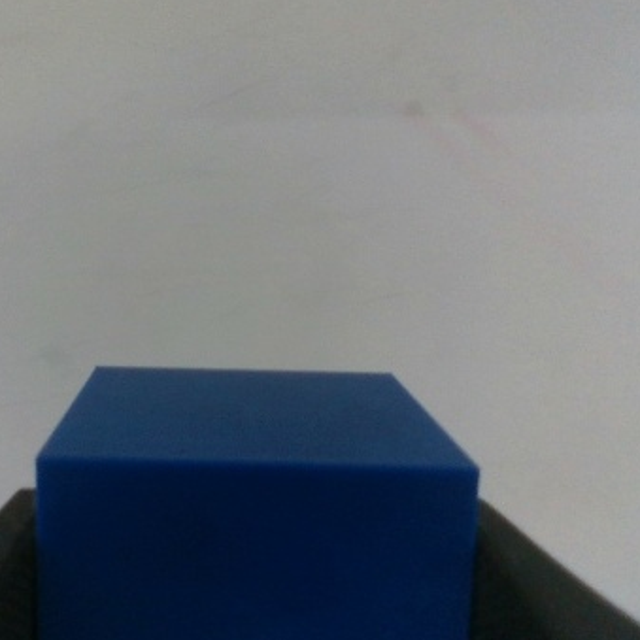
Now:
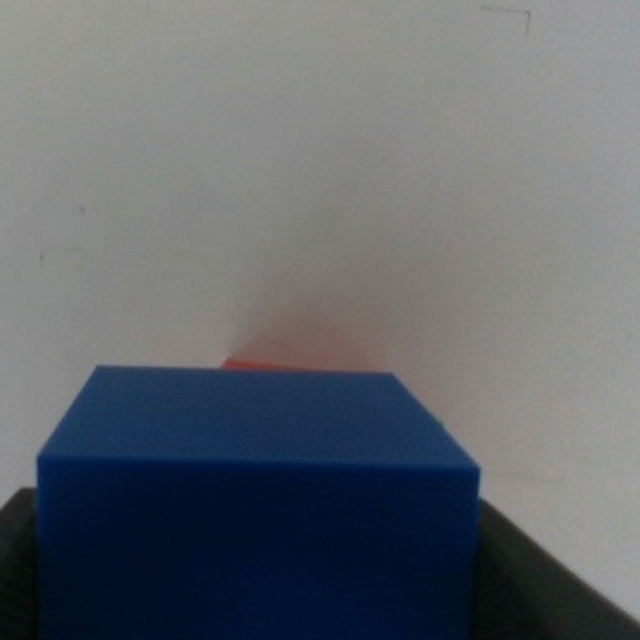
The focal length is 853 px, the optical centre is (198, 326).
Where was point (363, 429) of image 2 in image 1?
on the gripper
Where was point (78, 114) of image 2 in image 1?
out of view
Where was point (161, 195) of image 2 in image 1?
out of view
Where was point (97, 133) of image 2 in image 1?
out of view
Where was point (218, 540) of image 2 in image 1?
moved
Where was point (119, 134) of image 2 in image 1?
out of view
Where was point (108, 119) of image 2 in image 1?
out of view
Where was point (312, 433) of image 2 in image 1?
on the gripper
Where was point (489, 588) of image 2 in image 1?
on the gripper
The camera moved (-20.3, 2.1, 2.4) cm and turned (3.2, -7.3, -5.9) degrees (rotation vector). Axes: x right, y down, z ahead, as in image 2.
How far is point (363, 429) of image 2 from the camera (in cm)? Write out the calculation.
Same point in image 1: it moves with the camera, so can't triangulate
Depth ≈ 12.7 cm
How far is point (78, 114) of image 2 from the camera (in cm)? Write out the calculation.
Same point in image 1: out of view, so can't triangulate
Depth ≈ 25.3 cm
